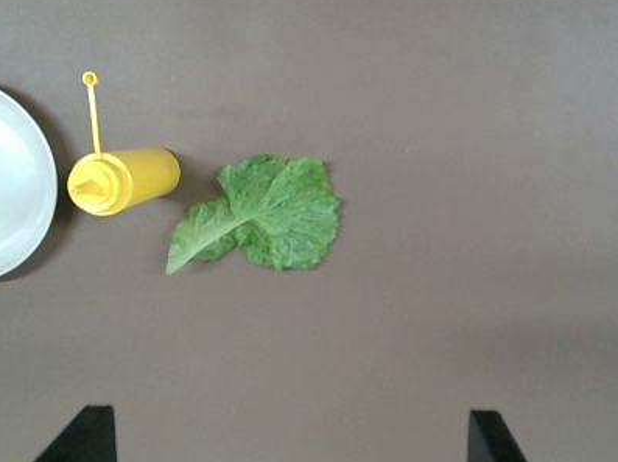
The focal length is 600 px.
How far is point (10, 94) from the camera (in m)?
0.579
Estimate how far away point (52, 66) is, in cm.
57.5
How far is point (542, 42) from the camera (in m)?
0.566
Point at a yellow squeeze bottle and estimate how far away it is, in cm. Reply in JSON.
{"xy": [109, 182], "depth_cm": 43.5}
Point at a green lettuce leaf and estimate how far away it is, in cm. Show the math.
Location: (276, 213)
Edges: (185, 214), (336, 210)
Size in pixels = √((336 - 185)² + (214 - 210)²) = 151 px
Real size ≈ 14.4 cm
Distance = focal length × real size / size in pixels = 600 × 14.4 / 151 = 57.2 cm
